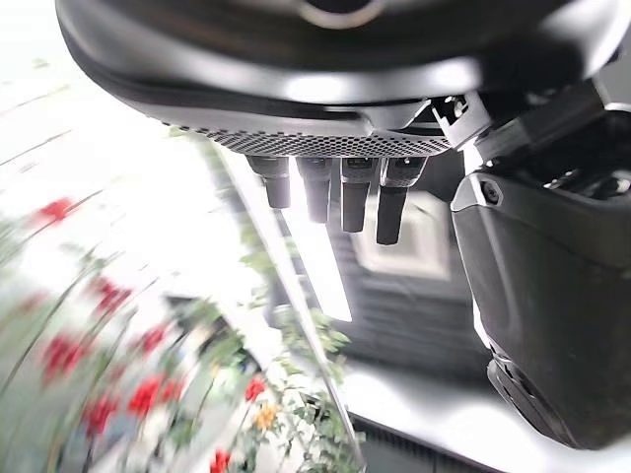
Question: 21 centimetres — is the spot at pixel (599, 443) closer than that to the camera? Format: JSON
Answer: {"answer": true}

Question: what depth is the spot at pixel (583, 369) at
I need it in cm. Format: JSON
Answer: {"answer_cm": 7.9}

Question: Camera distance of the spot at pixel (425, 84) (cm)? Format: JSON
Answer: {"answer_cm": 5.2}

Question: Is the spot at pixel (485, 276) nearer to the camera than the spot at pixel (540, 67), or the other way round? Format: JSON
Answer: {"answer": "spot at pixel (540, 67)"}

